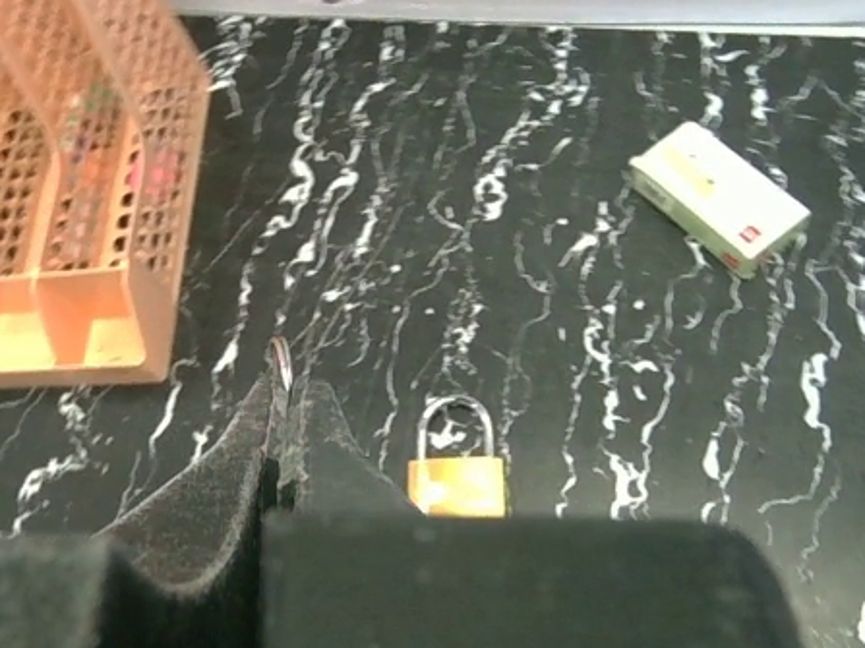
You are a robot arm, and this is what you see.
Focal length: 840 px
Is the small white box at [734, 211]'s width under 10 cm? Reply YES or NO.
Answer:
YES.
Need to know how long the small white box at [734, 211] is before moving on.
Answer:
Approx. 11.6 cm.
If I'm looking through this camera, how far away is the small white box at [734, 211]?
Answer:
Approx. 59.1 cm.
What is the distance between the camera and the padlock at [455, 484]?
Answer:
Approx. 58.4 cm.
